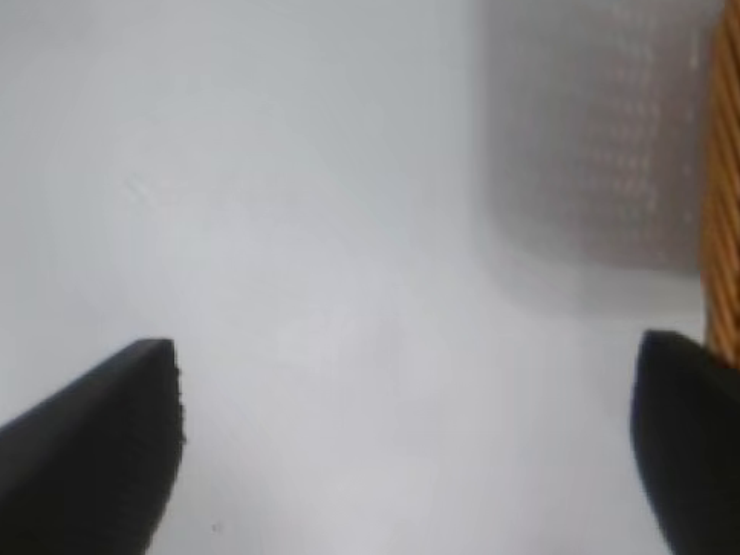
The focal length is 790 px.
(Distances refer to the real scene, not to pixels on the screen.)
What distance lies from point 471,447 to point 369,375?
57mm

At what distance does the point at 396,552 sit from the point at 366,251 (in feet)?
0.467

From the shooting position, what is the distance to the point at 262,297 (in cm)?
33.4

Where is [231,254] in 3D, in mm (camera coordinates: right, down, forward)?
(-57, -10, 328)

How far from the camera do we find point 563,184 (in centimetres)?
31.7

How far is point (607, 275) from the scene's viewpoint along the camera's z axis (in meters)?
0.328

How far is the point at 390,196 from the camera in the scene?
12.59 inches

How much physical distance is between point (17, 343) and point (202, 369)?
0.249 ft

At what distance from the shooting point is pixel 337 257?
328 mm

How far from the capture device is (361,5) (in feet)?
0.975

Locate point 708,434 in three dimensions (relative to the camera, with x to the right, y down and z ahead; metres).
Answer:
(0.043, 0.020, 0.099)

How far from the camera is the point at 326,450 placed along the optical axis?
0.354 metres

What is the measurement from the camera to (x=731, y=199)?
0.745ft

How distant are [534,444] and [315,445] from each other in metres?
0.096

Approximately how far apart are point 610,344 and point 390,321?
0.095 meters

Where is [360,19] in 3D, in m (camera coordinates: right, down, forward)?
(-0.004, -0.099, 0.299)

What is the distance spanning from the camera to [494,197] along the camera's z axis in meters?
0.319

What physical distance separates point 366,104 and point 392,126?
1.3 cm
